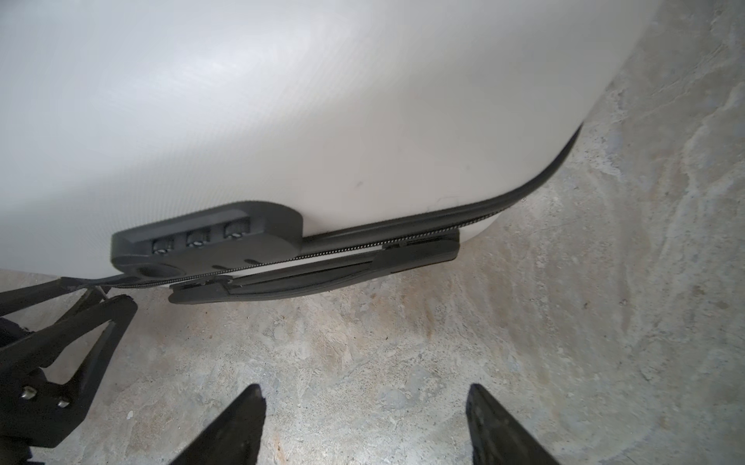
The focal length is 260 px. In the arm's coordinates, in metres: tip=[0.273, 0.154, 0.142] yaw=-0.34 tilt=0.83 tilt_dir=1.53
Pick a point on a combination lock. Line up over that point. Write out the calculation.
Combination lock: pixel (210, 241)
Going straight down, the gripper lands at: (404, 368)
Offset right in the picture ≈ -0.046 m
Offset up in the picture ≈ 0.052 m
Picture right, in the arm's axes = (cos(yaw), sin(yaw)) = (cos(-0.34), sin(-0.34)) = (0.943, -0.333)
Picture up, in the arm's axes = (-sin(yaw), cos(yaw)) = (0.333, 0.943)
Move = offset right · picture right + offset up · picture up = -0.046 · (0.943, -0.333) + 0.052 · (0.333, 0.943) = (-0.026, 0.064) m
New position = tip + move = (0.273, 0.154) + (-0.026, 0.064) = (0.247, 0.218) m
Distance to move = √((-0.026)² + 0.064²) = 0.069 m
Already lined up (within 0.02 m)? 0.069 ≥ 0.02, so no
